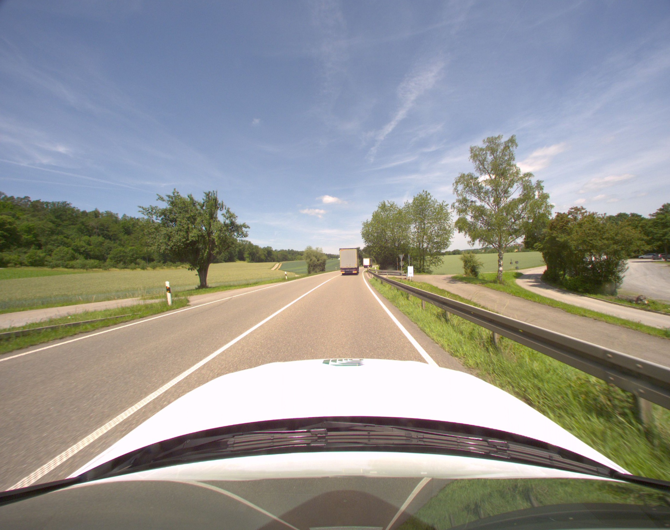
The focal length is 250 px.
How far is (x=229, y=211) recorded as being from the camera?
25483 mm

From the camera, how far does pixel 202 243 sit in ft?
109

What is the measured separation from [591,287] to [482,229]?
11991 mm

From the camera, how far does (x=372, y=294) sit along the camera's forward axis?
41.9 ft

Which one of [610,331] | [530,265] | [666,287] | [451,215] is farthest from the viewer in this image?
[530,265]

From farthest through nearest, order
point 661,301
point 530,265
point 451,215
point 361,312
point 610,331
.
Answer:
point 530,265, point 451,215, point 661,301, point 610,331, point 361,312

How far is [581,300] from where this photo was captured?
2279 centimetres

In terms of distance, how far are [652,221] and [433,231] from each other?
60660 mm

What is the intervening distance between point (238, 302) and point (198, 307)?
1.56m

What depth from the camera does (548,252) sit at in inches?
1411

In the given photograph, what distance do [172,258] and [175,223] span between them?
3934 millimetres

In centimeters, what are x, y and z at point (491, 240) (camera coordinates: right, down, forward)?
(1574, -239, 2601)

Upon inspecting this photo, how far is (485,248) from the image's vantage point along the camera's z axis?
88.1ft

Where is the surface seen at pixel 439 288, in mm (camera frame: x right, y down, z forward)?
(10110, 2469, 25388)

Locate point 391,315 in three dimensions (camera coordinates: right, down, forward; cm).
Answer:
(157, 155, 754)

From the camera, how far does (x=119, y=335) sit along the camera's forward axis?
19.7ft

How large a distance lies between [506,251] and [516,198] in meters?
5.58

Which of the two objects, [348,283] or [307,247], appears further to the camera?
[307,247]

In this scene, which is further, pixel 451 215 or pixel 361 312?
pixel 451 215

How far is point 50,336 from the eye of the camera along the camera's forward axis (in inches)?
220

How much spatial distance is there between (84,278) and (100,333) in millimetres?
83368

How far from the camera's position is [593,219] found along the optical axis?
78.4 ft

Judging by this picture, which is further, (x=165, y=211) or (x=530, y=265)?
(x=530, y=265)
